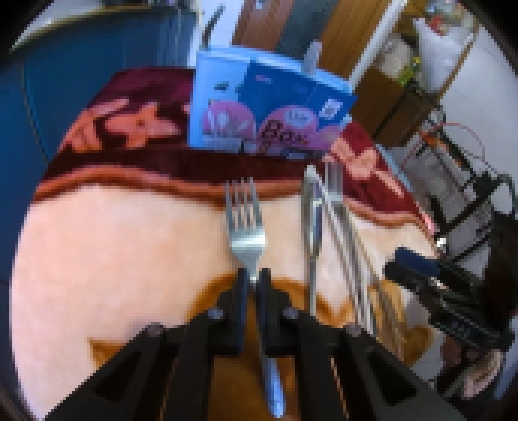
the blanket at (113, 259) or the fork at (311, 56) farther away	fork
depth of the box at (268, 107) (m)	0.164
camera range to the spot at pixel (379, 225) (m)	0.222
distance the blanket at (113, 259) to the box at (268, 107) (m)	0.183
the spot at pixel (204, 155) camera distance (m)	0.196
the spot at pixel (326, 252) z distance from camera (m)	0.175
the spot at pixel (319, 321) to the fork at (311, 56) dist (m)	0.256
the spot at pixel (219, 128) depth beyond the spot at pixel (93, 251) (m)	0.067
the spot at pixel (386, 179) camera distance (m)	0.300
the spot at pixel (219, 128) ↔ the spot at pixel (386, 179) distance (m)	0.298
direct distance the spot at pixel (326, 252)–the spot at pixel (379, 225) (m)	0.108
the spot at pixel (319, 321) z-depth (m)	0.137
